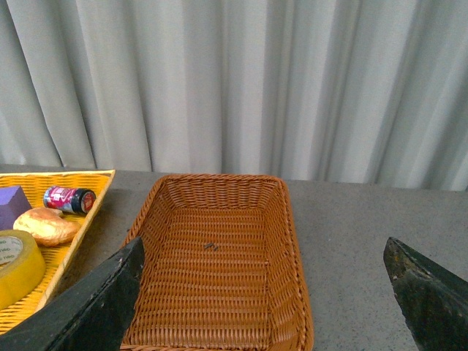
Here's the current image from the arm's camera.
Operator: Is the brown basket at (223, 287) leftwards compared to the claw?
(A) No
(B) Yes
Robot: (B)
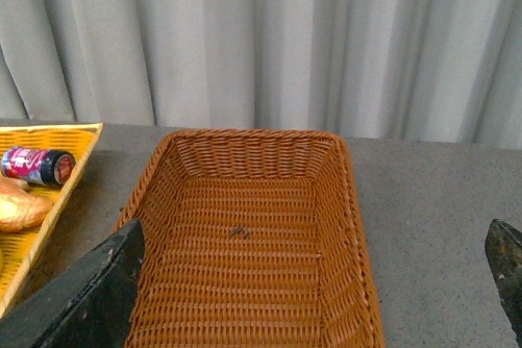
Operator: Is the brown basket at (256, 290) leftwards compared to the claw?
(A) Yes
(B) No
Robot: (A)
